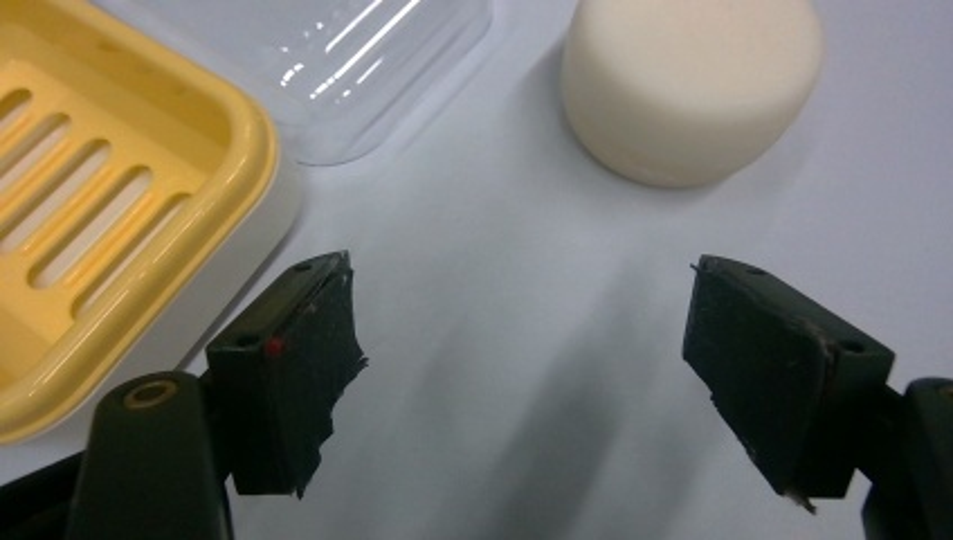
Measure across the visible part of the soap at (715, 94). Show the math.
Actual size ~ 6.0 cm
Edge pixels: (563, 94), (808, 94)
Size in the image = 808 - 563 = 245 px
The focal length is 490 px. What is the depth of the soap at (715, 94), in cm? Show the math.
Distance = focal length * actual size / size in the image = 490 * 6.0 / 245 = 12.0 cm
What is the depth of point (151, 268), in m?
0.102
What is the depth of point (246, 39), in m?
0.171
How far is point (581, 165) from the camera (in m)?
0.150
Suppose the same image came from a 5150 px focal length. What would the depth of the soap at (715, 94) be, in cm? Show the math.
Distance = focal length * actual size / size in the image = 5150 * 6.0 / 245 = 126.1 cm
